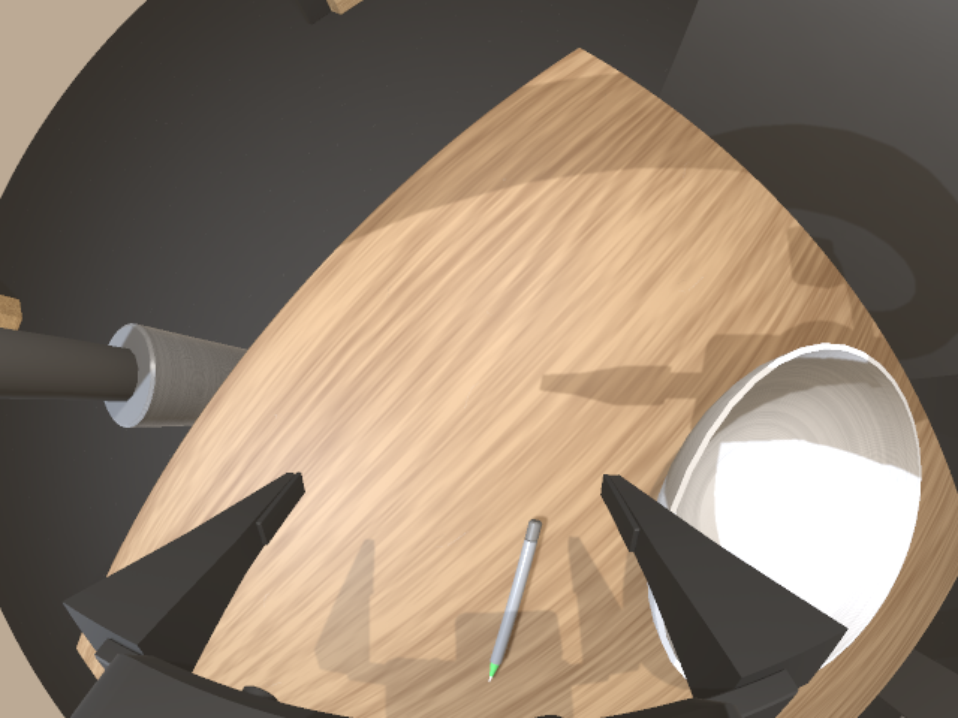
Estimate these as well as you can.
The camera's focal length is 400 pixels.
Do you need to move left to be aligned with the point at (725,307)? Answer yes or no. No.
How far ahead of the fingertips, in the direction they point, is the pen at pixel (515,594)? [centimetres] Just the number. 7.3
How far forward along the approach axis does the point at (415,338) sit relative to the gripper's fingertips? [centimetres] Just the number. 13.8
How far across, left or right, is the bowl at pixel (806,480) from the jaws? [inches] 9.4 to the right
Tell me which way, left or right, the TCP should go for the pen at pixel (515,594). right
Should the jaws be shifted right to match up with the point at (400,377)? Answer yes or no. No.
